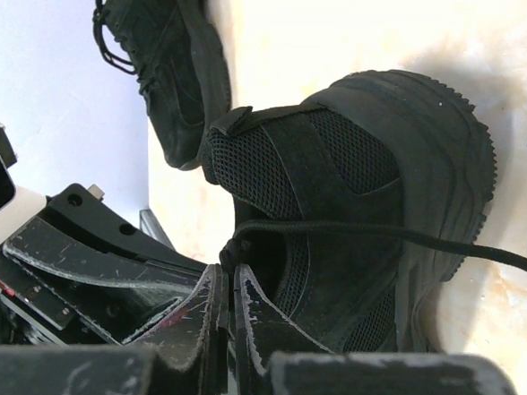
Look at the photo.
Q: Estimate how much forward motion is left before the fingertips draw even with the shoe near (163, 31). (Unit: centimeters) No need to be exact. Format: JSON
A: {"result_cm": 30}
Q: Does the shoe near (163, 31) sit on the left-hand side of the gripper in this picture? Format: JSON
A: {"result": true}
